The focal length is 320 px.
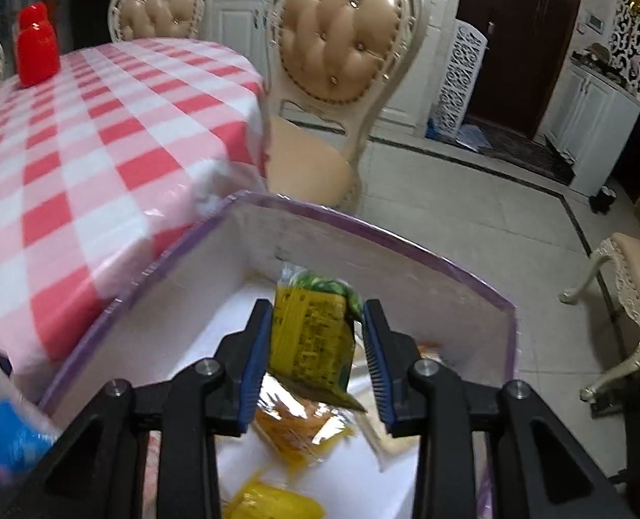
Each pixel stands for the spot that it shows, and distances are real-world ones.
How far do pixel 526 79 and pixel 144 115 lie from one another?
2654 millimetres

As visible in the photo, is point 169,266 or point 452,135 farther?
point 452,135

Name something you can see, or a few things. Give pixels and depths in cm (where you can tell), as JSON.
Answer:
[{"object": "orange packet", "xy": [298, 426], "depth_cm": 24.4}, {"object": "padded chair", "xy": [345, 42], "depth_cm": 65.8}, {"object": "red bottle", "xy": [35, 45]}, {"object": "purple-rimmed box", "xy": [365, 229], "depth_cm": 24.1}]

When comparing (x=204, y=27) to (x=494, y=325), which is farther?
(x=204, y=27)

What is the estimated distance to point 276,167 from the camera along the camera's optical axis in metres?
0.729

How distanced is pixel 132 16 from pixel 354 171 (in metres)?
1.195

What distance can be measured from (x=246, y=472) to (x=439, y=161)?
76.27 inches

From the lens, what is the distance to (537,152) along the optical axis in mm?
2101

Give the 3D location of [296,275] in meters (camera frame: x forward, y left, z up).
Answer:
(0.124, 0.009, -0.006)

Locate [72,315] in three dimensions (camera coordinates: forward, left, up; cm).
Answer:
(15.8, 16.2, -4.1)

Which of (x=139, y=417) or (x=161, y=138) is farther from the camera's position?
(x=161, y=138)

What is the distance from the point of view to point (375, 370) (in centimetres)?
9.3

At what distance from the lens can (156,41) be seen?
0.676 metres

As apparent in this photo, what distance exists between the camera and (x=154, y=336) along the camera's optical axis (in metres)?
0.219

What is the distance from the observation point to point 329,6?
626 millimetres

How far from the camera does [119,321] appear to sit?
17.9cm

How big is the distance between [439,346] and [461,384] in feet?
0.732

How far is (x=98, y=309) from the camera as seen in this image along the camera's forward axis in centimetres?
17.2
